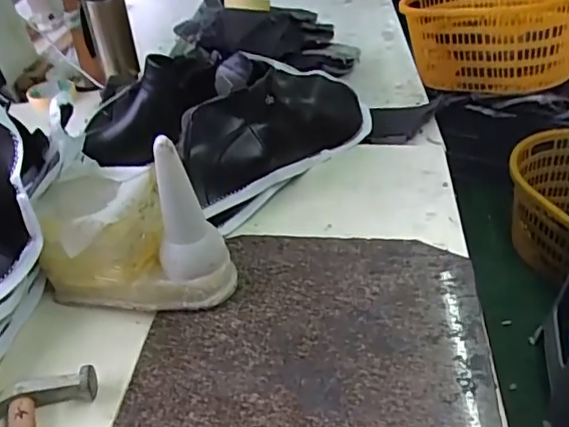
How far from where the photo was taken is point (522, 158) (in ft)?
5.905

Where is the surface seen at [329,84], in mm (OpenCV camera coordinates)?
(79, -227, 1002)

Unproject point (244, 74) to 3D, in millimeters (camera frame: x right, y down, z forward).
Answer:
(-63, -221, 904)

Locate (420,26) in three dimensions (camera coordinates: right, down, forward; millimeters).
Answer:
(507, -698, 2121)

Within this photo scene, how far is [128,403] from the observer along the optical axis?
528mm

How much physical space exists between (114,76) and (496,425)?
90.9 centimetres

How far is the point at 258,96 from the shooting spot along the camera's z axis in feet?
2.524

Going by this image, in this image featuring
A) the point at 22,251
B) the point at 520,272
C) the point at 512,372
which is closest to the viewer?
the point at 22,251

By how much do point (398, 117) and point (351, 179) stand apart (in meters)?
0.245

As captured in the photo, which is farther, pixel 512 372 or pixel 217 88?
pixel 512 372

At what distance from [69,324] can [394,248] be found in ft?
1.278

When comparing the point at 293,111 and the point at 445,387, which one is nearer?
the point at 445,387

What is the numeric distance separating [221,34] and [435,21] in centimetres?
141.0

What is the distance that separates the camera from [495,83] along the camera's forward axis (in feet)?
6.286

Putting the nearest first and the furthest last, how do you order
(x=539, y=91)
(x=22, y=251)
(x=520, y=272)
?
1. (x=22, y=251)
2. (x=520, y=272)
3. (x=539, y=91)

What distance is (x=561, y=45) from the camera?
1.861m

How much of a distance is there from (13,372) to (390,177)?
56.2 cm

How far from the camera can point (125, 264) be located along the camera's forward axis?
0.590 metres

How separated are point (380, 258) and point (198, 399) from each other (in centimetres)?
26.6

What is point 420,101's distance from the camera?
108.4 centimetres

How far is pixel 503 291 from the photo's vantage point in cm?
162.3

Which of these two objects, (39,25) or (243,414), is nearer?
(243,414)

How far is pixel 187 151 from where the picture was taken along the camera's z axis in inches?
28.83
